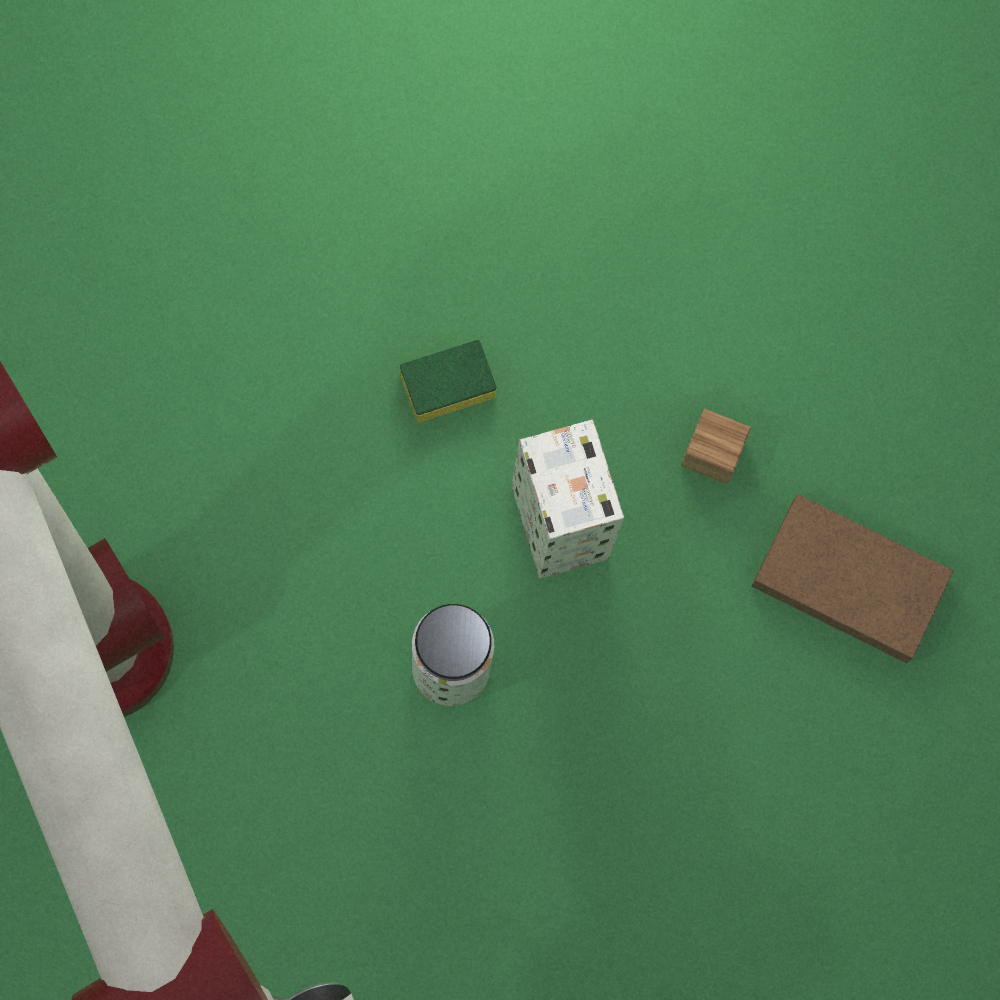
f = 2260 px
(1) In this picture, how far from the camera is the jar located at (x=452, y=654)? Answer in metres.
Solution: About 2.09 metres.
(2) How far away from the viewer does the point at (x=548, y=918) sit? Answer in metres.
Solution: Approximately 2.18 metres.
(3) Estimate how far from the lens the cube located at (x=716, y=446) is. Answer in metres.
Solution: 2.25 metres.
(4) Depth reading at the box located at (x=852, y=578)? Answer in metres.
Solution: Somewhere near 2.24 metres.
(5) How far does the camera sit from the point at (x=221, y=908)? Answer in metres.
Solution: Depth: 2.17 metres.
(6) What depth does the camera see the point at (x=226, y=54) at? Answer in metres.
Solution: Looks like 2.39 metres.
